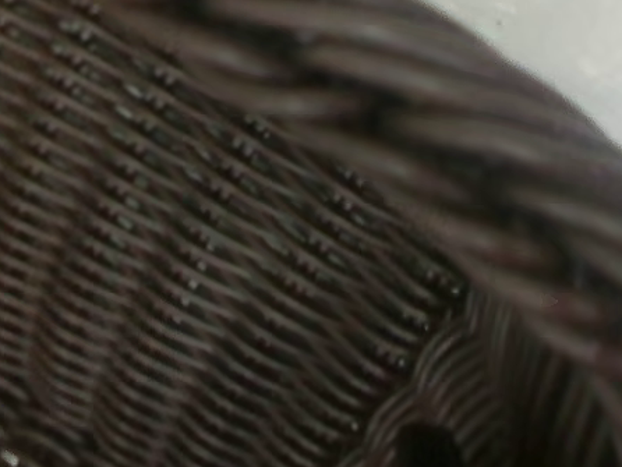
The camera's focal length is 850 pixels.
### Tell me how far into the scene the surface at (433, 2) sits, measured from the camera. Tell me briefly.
18.0 centimetres, roughly.

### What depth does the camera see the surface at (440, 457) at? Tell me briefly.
Roughly 11.4 centimetres.

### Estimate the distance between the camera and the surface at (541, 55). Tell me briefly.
Looks like 17.5 centimetres.

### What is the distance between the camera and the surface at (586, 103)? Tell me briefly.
About 17.5 centimetres.

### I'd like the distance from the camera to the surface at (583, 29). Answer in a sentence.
The depth is 17.1 centimetres.

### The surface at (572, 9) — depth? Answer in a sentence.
The camera is 17.1 centimetres from the surface at (572, 9).

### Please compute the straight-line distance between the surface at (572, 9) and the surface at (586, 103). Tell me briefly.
Close to 1.9 centimetres.

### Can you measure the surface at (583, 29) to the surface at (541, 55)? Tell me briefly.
Just about 0.9 centimetres.

